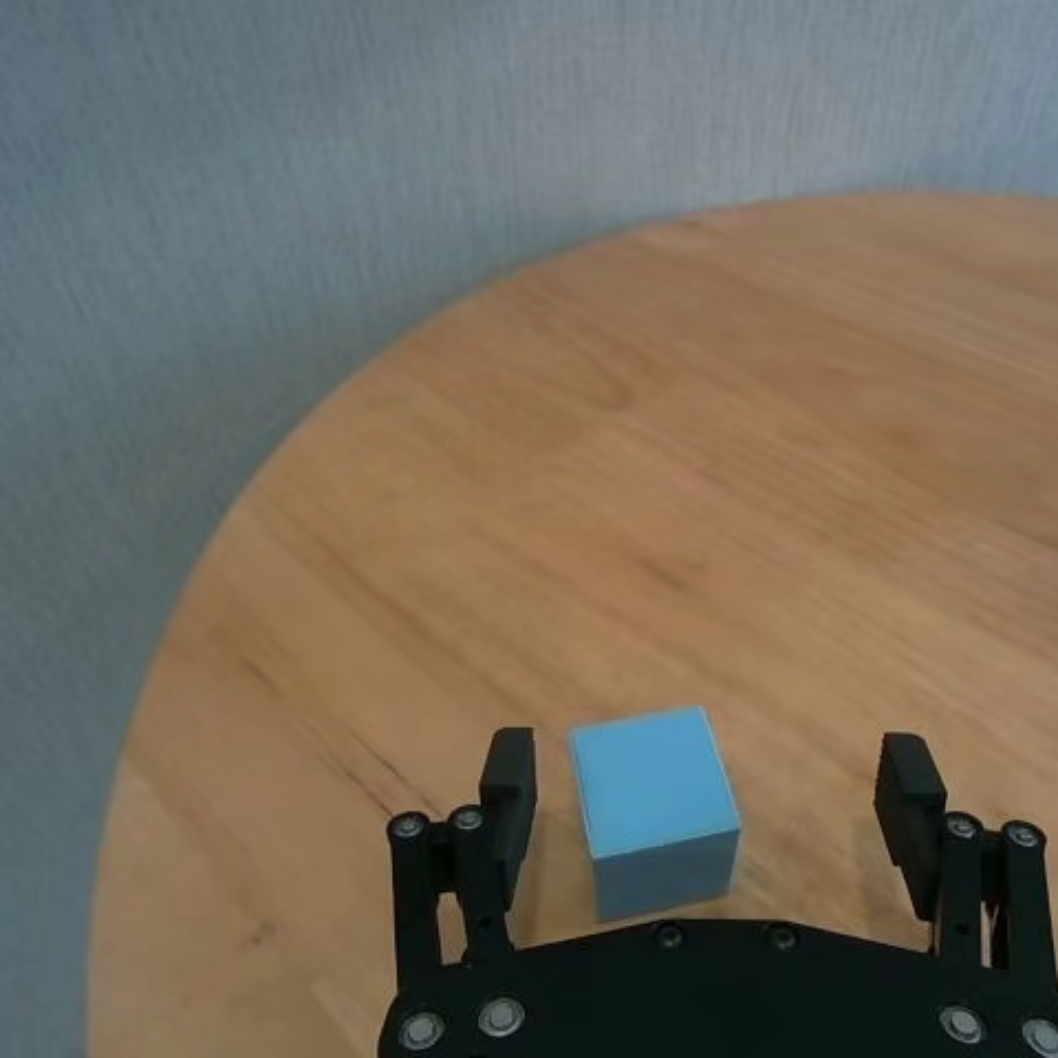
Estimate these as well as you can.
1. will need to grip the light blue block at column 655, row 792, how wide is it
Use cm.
3.0 centimetres
